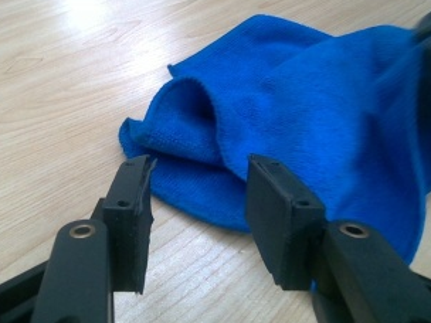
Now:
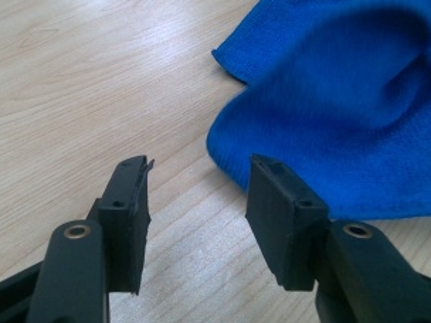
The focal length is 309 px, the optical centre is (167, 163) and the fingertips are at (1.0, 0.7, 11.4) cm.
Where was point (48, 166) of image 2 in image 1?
[27, 186]
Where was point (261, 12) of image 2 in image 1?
[224, 44]
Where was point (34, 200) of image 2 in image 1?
[12, 218]
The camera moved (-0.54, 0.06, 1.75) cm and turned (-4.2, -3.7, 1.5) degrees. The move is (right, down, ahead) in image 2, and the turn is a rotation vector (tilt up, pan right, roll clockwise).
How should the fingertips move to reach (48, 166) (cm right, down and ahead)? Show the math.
Match in image 1: (27, 186)
Lens distortion: small
Corrected for the turn = (27, 186) rotated by (4.2, 3.7, -1.5) degrees = (51, 166)
Disparity in x = 51 - 48 = 3 px, too small to triangulate
Estimated depth ≈ 16.7 cm
Right of the camera = (x - centre x) · depth / focal length = (48 - 167) · 16.7 / 309 = -6.4 cm
Down from the camera = (y - centre y) · depth / focal length = (166 - 163) · 16.7 / 309 = 0.2 cm
From the fingertips = (right, down, depth) - fingertips = (-6.4, 0.2, 16.7) - (1.0, 0.7, 11.4) = (-7.4, -0.5, 5.3) cm
Between the fingers? no
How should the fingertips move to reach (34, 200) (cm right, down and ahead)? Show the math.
Match in image 1: (12, 218)
Lens distortion: small
Corrected for the turn = (12, 218) rotated by (4.2, 3.7, -1.5) degrees = (39, 197)
Disparity in x = 39 - 34 = 5 px, too small to triangulate
Estimated depth ≈ 15.6 cm
Right of the camera = (x - centre x) · depth / focal length = (34 - 167) · 15.6 / 309 = -6.7 cm
Down from the camera = (y - centre y) · depth / focal length = (200 - 163) · 15.6 / 309 = 1.9 cm
From the fingertips = (right, down, depth) - fingertips = (-6.7, 1.9, 15.6) - (1.0, 0.7, 11.4) = (-7.7, 1.2, 4.2) cm
Between the fingers? no
